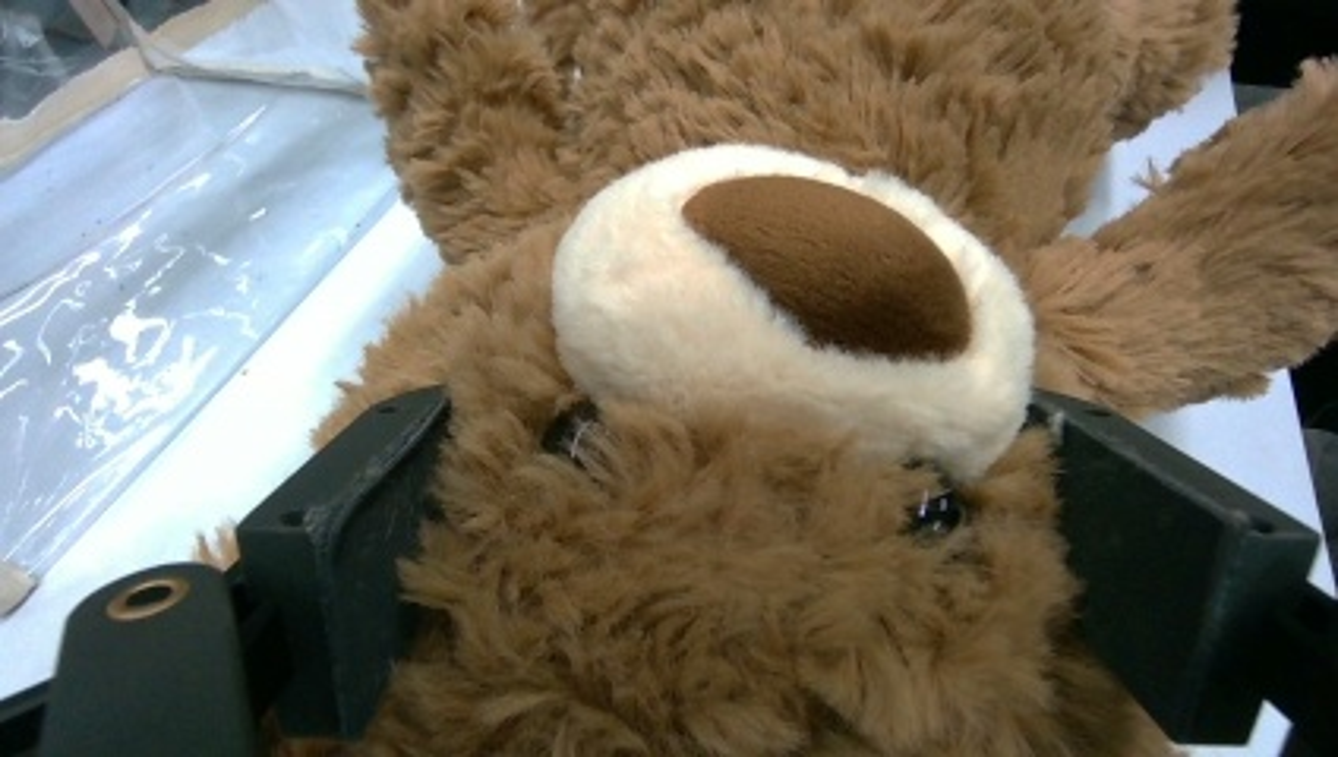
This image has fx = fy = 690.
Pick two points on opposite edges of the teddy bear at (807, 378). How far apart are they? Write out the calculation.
Real span ≈ 14.6 cm
Edge pixels: (361, 378), (1263, 378)
Span in pixels = 1263 - 361 = 902 px
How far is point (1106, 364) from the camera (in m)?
0.112
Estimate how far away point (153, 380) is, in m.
0.223
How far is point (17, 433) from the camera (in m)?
0.213
